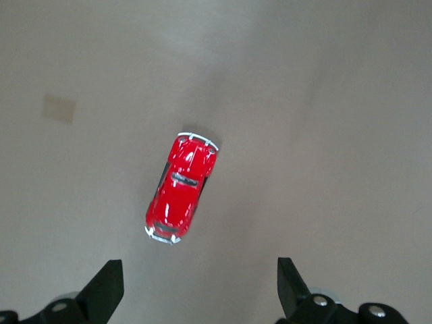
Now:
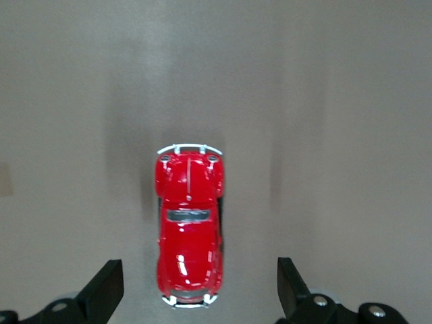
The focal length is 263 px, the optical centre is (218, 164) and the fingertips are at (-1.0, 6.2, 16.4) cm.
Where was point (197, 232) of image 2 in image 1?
[184, 192]
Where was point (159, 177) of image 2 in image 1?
[174, 150]
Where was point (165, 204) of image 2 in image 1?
[171, 168]
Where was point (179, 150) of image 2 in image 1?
[192, 138]
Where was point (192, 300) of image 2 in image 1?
[163, 235]
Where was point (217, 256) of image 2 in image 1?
[191, 214]
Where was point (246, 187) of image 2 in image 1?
[225, 177]
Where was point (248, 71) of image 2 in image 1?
[255, 103]
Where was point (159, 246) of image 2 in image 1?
[157, 193]
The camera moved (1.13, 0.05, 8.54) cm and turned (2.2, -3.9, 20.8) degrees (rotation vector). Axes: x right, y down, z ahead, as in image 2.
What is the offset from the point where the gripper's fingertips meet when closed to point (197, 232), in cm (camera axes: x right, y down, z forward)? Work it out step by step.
In image 1: (184, 192)
Lens distortion: small
Corrected for the turn = (184, 192) rotated by (-2.2, 3.9, -20.8) degrees = (215, 209)
Disparity in y = 209 - 232 = -23 px
Pixels from centre = 209 - 164 = 45 px
Depth = (focal length × move down - pixels from centre × move ahead) / disparity = (263 × 0.05 - 45 × 8.54) / (-23) = (13.15 - 384.3) / (-23) = -371.15 / (-23) = 16.1 cm
Right of the camera = (x - centre x) × depth / focal length = (197 - 218) × 16.1 / 263 = -1.3 cm
Down from the camera = (y - centre y) × depth / focal length = (232 - 164) × 16.1 / 263 = 4.2 cm
From the fingertips = (right, down, depth) - fingertips = (-1.3, 4.2, 16.1) - (-1.0, 6.2, 16.4) = (-0.3, -2.0, -0.3) cm
If I closed now, would that point be between the fingertips? no
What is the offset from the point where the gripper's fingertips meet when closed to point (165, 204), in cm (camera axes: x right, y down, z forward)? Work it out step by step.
In image 1: (171, 168)
Lens distortion: small
Corrected for the turn = (171, 168) rotated by (-2.2, 3.9, -20.8) degrees = (195, 191)
Disparity in x = 195 - 165 = 30 px
Pixels from centre = 195 - 218 = -23 px
Depth = (focal length × move right - pixels from centre × move ahead) / disparity = (263 × 1.13 - (-23) × 8.54) / 30 = (297.19 - (-196.42)) / 30 = 493.61 / 30 = 16.5 cm
Right of the camera = (x - centre x) × depth / focal length = (165 - 218) × 16.5 / 263 = -3.3 cm
Down from the camera = (y - centre y) × depth / focal length = (204 - 164) × 16.5 / 263 = 2.5 cm
From the fingertips = (right, down, depth) - fingertips = (-3.3, 2.5, 16.5) - (-1.0, 6.2, 16.4) = (-2.3, -3.7, 0.1) cm
If I closed now, would that point be between the fingertips? no
